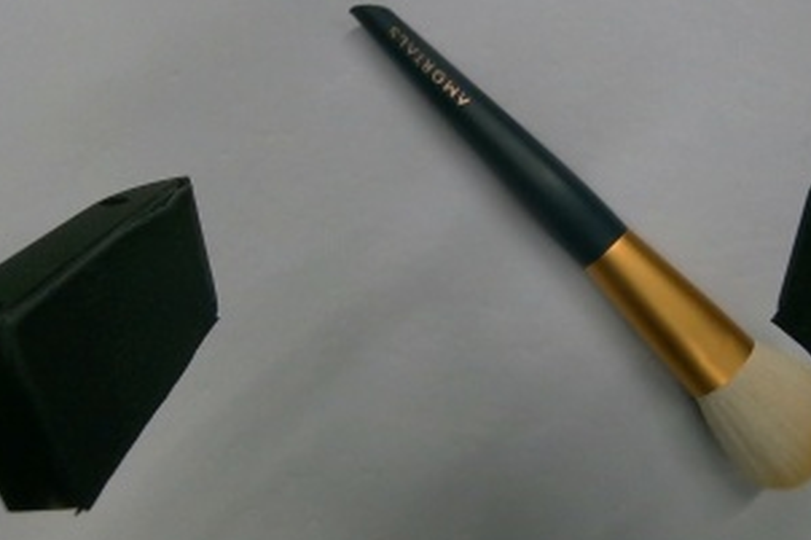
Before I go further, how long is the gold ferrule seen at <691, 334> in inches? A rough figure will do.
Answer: 2 in
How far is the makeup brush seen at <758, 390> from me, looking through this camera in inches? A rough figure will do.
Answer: 6 in
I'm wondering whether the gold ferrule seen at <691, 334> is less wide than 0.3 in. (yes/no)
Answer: no
